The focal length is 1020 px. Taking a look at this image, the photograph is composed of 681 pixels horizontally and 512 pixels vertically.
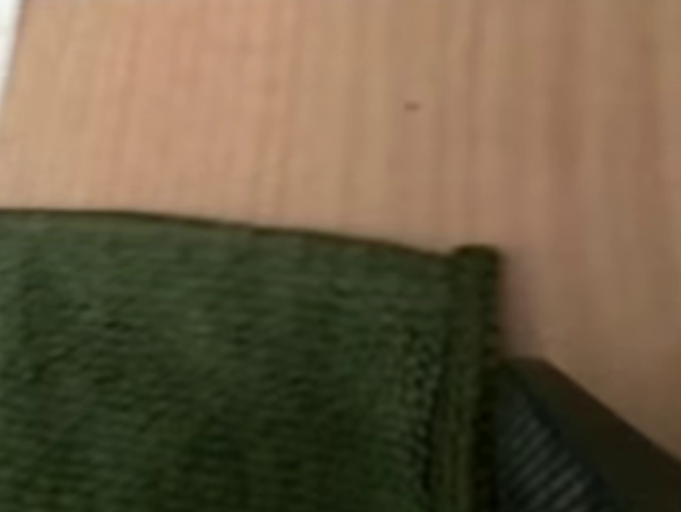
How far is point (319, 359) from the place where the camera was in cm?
13.4

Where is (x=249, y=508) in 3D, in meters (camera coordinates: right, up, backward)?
(-0.012, -0.032, -0.133)

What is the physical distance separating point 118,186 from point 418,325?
50 mm

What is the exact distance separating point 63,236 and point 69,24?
35 mm

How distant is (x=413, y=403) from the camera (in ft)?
0.423

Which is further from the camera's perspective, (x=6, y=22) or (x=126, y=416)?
(x=6, y=22)

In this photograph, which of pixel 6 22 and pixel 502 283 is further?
pixel 6 22

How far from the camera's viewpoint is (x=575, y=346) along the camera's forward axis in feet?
0.416

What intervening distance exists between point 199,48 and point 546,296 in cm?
6.3

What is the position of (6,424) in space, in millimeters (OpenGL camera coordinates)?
(-47, -23, -144)

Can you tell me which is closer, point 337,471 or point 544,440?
point 544,440

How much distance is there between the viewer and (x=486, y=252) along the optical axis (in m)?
0.131

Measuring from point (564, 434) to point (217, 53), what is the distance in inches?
3.19

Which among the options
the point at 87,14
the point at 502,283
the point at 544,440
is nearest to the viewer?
the point at 544,440

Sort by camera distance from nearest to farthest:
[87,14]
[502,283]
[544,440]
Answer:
[544,440], [502,283], [87,14]

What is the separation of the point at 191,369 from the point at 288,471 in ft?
0.062

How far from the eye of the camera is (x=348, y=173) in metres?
0.139

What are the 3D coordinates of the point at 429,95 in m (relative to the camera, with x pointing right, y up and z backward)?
(0.012, 0.022, -0.138)

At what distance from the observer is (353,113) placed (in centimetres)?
14.1

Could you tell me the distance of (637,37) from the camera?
13.2 cm

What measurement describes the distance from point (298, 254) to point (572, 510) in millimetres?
57

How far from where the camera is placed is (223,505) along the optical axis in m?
0.134

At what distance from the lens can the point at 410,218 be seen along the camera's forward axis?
0.136 m
